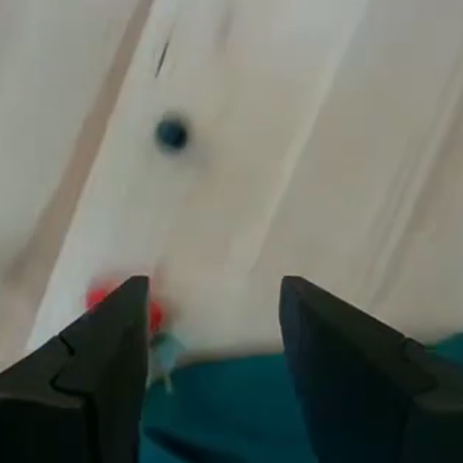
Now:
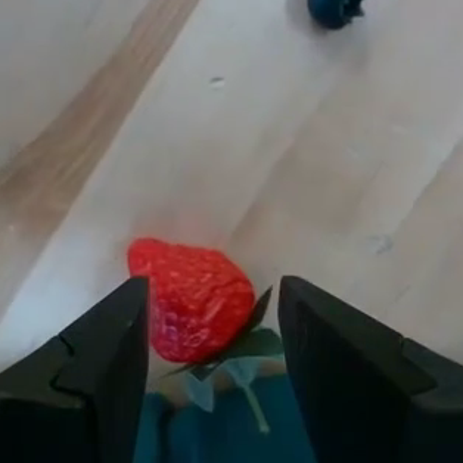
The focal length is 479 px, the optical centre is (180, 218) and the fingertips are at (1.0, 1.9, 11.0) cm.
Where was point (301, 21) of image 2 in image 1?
[161, 146]
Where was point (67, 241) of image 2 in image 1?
[51, 301]
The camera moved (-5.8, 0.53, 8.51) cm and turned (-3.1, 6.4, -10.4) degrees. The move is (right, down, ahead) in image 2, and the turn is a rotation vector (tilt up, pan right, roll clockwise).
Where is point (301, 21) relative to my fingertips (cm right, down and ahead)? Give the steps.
Match in image 1: (161, 146)
Lens distortion: small
Without the rotation = (161, 146) rotated by (3.1, -6.4, 10.4) degrees = (123, 111)
Parallax in x = 123 - 301 = -178 px
Pixels from centre = 123 - 180 = -57 px
Depth = (focal length * move right - pixels from centre * move ahead) / parallax = (479 * (-5.8) - (-57) * 8.51) / (-178) = (-2778.2 - (-485.07)) / (-178) = -2293.13 / (-178) = 12.9 cm
Right of the camera = (x - centre x) * depth / focal length = (301 - 180) * 12.9 / 479 = 3.3 cm
Down from the camera = (y - centre y) * depth / focal length = (21 - 218) * 12.9 / 479 = -5.3 cm
Offset = (right, down, depth) - fingertips = (3.3, -5.3, 12.9) - (1.0, 1.9, 11.0) = (2.3, -7.2, 1.9) cm
Between the fingers? no
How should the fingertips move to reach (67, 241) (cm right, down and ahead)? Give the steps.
Match in image 1: (51, 301)
Lens distortion: small
Without the rotation = (51, 301) rotated by (3.1, -6.4, 10.4) degrees = (-18, 247)
Parallax in x = -18 - 67 = -85 px
Pixels from centre = -18 - 180 = -198 px
Depth = (focal length * move right - pixels from centre * move ahead) / parallax = (479 * (-5.8) - (-198) * 8.51) / (-85) = (-2778.2 - (-1684.98)) / (-85) = -1093.22 / (-85) = 12.9 cm
Right of the camera = (x - centre x) * depth / focal length = (67 - 180) * 12.9 / 479 = -3.0 cm
Down from the camera = (y - centre y) * depth / focal length = (241 - 218) * 12.9 / 479 = 0.6 cm
Offset = (right, down, depth) - fingertips = (-3.0, 0.6, 12.9) - (1.0, 1.9, 11.0) = (-4.0, -1.3, 1.9) cm
Between the fingers? no
